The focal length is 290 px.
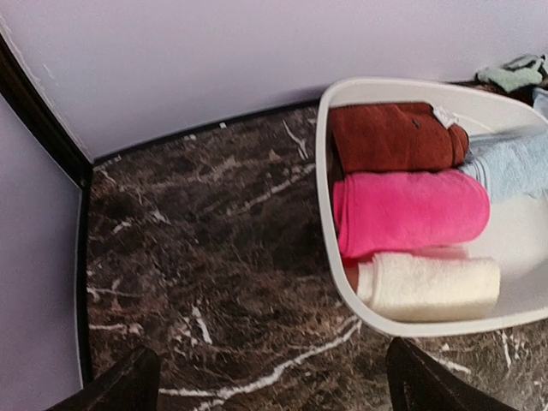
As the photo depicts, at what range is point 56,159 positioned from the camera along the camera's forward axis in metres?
0.347

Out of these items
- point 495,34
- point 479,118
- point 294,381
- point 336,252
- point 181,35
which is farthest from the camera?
point 495,34

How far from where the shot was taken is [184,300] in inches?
10.76

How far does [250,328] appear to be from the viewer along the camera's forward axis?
0.256m

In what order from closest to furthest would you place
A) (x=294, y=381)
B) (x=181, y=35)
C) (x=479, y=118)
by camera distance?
(x=294, y=381) < (x=181, y=35) < (x=479, y=118)

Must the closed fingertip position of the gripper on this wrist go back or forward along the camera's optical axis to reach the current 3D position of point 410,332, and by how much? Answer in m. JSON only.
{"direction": "forward", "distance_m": 0.078}

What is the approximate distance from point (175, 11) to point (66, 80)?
0.532ft

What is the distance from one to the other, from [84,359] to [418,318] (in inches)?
13.43

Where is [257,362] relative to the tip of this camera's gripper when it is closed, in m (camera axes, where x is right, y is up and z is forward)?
(-0.011, -0.087, 0.147)

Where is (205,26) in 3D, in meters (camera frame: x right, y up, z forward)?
(-0.072, 0.209, 0.292)

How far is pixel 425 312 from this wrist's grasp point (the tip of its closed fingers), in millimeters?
164

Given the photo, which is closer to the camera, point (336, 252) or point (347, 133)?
point (336, 252)

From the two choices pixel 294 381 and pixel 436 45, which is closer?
pixel 294 381

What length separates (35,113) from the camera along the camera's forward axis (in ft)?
0.923

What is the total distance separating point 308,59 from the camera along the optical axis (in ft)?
1.208

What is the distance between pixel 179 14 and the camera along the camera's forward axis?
0.888 ft

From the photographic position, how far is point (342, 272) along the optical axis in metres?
0.197

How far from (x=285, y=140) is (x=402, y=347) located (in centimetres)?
31.5

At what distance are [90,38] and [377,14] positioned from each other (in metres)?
0.365

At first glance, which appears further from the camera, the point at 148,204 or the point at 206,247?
the point at 148,204

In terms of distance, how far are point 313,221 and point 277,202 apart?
1.77 inches

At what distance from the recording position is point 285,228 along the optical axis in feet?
1.006

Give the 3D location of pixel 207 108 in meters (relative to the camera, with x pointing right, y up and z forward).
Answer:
(-0.085, 0.140, 0.399)

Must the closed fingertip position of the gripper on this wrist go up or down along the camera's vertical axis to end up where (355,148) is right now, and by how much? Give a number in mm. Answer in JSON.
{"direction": "up", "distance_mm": 111}

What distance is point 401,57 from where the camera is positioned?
39.3 centimetres

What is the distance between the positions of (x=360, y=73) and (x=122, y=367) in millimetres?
461

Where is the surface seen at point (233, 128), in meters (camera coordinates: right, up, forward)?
(-0.045, 0.105, 0.386)
